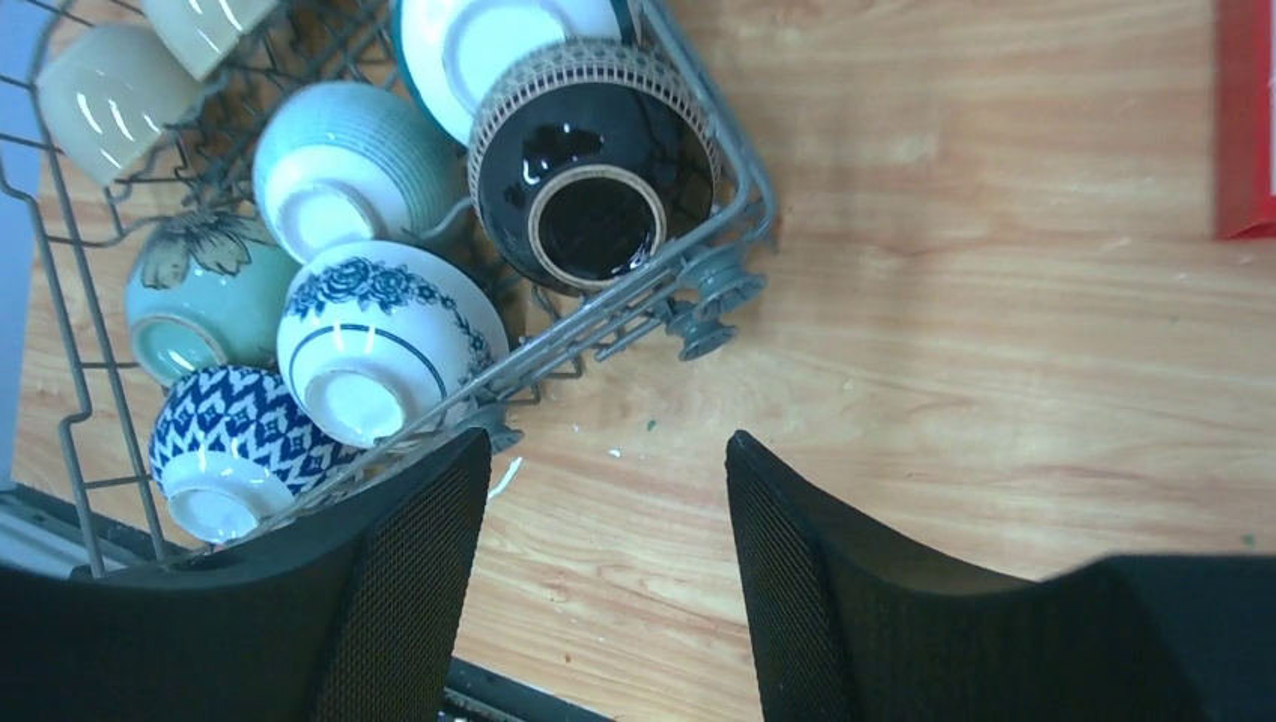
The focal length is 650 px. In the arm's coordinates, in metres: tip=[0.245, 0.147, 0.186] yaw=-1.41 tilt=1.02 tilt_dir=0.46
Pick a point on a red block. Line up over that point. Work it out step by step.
Red block: pixel (1242, 128)
Spot straight below the gripper: (777, 427)
Gap right in the image ≈ 0.166 m
Gap up in the image ≈ 0.104 m
Image right, in the arm's axes = (cos(yaw), sin(yaw)) = (cos(-1.41), sin(-1.41)) = (0.160, -0.987)
Image up, in the arm's axes = (-sin(yaw), cos(yaw)) = (0.987, 0.160)
Move = gap right × image right + gap up × image up = 0.166 × (0.160, -0.987) + 0.104 × (0.987, 0.160) = (0.129, -0.147) m
Target = tip + move = (0.245, 0.147) + (0.129, -0.147) = (0.374, 0.000) m
Distance to move = √(0.129² + (-0.147)²) = 0.196 m
Lined up to begin with (within 0.02 m)? 0.196 ≥ 0.02, so no
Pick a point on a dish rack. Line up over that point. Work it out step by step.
Dish rack: pixel (321, 41)
Spot straight below the gripper: (777, 427)
Gap right in the image ≈ -0.300 m
Gap up in the image ≈ 0.257 m
Image right, in the arm's axes = (cos(yaw), sin(yaw)) = (cos(-1.41), sin(-1.41)) = (0.160, -0.987)
Image up, in the arm's axes = (-sin(yaw), cos(yaw)) = (0.987, 0.160)
Move = gap right × image right + gap up × image up = -0.300 × (0.160, -0.987) + 0.257 × (0.987, 0.160) = (0.206, 0.337) m
Target = tip + move = (0.245, 0.147) + (0.206, 0.337) = (0.451, 0.484) m
Distance to move = √(0.206² + 0.337²) = 0.395 m
Lined up to begin with (within 0.02 m)? 0.395 ≥ 0.02, so no
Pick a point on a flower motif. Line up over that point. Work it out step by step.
Flower motif: pixel (205, 233)
Spot straight below the gripper: (777, 427)
Gap right in the image ≈ -0.290 m
Gap up in the image ≈ 0.104 m
Image right, in the arm's axes = (cos(yaw), sin(yaw)) = (cos(-1.41), sin(-1.41)) = (0.160, -0.987)
Image up, in the arm's axes = (-sin(yaw), cos(yaw)) = (0.987, 0.160)
Move = gap right × image right + gap up × image up = -0.290 × (0.160, -0.987) + 0.104 × (0.987, 0.160) = (0.056, 0.303) m
Target = tip + move = (0.245, 0.147) + (0.056, 0.303) = (0.301, 0.450) m
Distance to move = √(0.056² + 0.303²) = 0.308 m
Lined up to begin with (within 0.02 m)? 0.308 ≥ 0.02, so no
